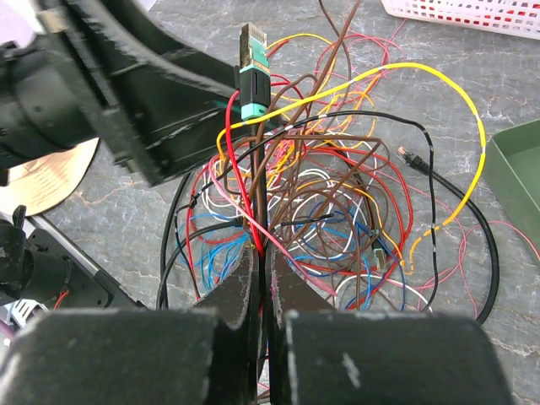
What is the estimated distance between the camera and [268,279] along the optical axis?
0.106 metres

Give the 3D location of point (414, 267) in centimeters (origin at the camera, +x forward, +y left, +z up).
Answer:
(33.9, -15.1, -6.7)

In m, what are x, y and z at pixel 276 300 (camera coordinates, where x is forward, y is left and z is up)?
(0.082, -0.002, -0.024)

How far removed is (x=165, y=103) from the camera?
173 mm

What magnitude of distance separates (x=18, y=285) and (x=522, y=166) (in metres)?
0.570

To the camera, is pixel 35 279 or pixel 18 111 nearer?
pixel 18 111

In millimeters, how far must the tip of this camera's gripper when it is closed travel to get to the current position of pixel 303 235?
236

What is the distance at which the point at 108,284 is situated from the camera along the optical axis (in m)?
0.446

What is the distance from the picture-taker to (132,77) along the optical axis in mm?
162

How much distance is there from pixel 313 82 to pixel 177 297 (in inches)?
13.38

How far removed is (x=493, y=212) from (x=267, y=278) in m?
0.323

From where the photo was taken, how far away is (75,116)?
188mm

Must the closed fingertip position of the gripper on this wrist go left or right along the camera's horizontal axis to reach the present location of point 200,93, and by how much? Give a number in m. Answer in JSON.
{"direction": "left", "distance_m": 0.035}

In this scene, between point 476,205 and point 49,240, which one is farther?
point 49,240

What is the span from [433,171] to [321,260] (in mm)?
158

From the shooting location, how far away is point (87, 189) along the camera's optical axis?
0.523 m

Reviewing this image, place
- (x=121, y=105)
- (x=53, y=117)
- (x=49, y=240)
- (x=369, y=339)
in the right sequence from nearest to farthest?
(x=369, y=339) → (x=121, y=105) → (x=53, y=117) → (x=49, y=240)

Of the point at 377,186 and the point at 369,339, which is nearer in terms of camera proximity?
the point at 369,339

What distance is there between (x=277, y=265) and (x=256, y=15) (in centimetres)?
54.5

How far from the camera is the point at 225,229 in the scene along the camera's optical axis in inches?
16.52

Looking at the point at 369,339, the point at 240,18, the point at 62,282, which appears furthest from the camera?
the point at 240,18

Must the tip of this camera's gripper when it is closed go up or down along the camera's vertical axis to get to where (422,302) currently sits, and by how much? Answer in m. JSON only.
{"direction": "down", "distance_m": 0.078}

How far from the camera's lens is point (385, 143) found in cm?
39.7

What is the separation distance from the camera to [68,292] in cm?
44.6

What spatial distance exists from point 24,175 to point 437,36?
2.059ft

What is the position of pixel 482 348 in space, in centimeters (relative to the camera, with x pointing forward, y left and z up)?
(3.1, -2.0, -1.4)

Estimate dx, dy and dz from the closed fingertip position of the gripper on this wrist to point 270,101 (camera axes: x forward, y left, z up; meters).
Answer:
(-0.008, -0.003, 0.064)
